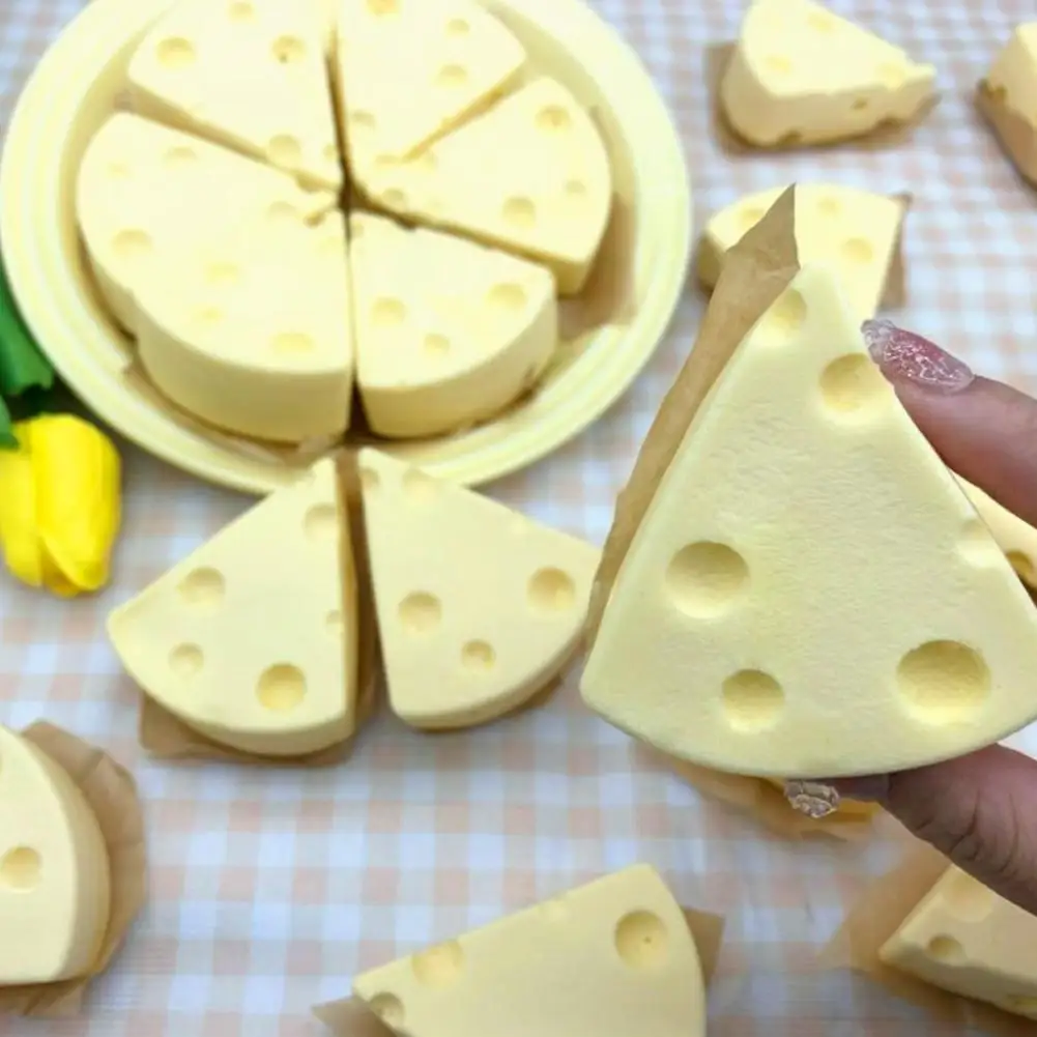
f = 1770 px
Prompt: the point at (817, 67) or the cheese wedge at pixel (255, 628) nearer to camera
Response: cheese wedge at pixel (255, 628)

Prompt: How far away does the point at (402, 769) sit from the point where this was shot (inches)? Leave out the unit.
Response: 19.2

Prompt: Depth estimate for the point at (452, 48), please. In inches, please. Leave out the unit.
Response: 22.0

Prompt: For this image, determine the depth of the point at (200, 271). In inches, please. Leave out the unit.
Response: 19.8

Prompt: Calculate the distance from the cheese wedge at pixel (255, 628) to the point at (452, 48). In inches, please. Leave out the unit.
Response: 8.0

